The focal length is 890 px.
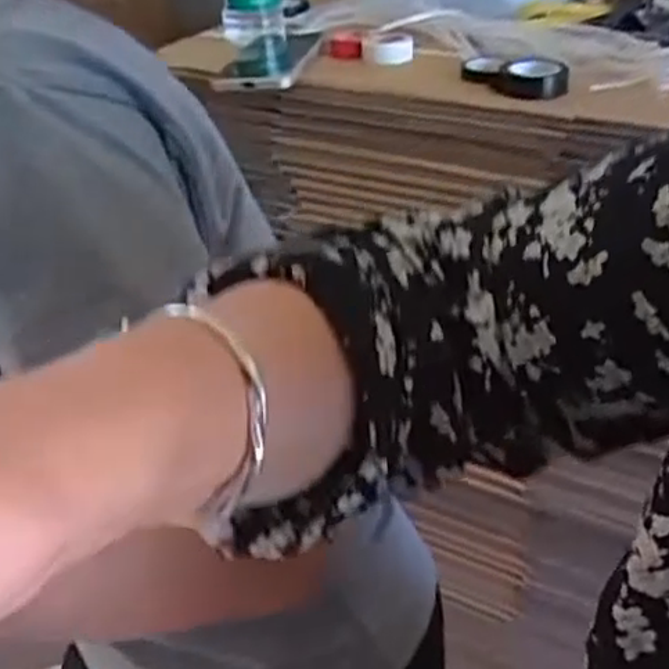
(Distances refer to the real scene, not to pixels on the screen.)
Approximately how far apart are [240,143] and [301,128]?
0.077m

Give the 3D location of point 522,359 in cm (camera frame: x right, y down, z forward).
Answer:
(6.9, 0.9, 32.7)

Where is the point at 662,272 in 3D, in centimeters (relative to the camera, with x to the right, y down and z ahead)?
(10.5, -2.0, 28.4)

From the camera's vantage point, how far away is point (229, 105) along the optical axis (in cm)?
85.3

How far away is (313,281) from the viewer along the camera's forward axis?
300mm

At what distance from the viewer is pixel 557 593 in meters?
0.922

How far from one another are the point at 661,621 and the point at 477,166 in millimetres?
537

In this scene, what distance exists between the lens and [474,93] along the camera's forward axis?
731mm

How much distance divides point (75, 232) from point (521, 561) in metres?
0.676

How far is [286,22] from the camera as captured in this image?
93.3 cm

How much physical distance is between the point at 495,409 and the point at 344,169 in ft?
1.716

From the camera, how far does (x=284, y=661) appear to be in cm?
58.1

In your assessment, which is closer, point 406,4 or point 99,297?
point 99,297

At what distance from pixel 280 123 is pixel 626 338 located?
595 millimetres

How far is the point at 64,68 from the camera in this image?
0.429 metres

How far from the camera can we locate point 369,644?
1.965ft

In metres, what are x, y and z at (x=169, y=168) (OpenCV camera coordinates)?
(-0.084, -0.085, 0.457)

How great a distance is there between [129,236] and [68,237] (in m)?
0.030

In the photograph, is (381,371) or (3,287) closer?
(381,371)

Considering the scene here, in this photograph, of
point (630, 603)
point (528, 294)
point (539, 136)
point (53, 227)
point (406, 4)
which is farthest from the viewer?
point (406, 4)

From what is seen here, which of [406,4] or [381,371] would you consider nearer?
[381,371]

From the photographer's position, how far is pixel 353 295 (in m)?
0.305

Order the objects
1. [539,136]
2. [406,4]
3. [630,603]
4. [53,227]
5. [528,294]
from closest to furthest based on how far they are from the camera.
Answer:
[630,603] < [528,294] < [53,227] < [539,136] < [406,4]
